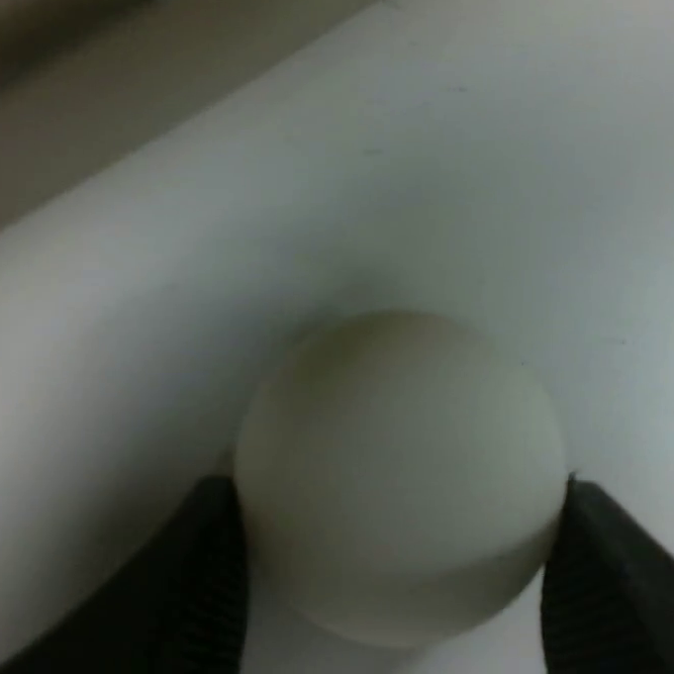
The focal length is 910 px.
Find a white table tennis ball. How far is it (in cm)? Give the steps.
Position in the image: (402, 468)
Edges: (242, 512), (561, 445)
Apparent size = sqrt((561 - 242)^2 + (512 - 445)^2) = 326 px
Physical size: about 3.8 cm
Distance = focal length * physical size / apparent size = 910 * 3.8 / 326 = 10.6 cm
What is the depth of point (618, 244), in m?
0.158
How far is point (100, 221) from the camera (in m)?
0.143
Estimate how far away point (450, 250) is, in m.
0.152
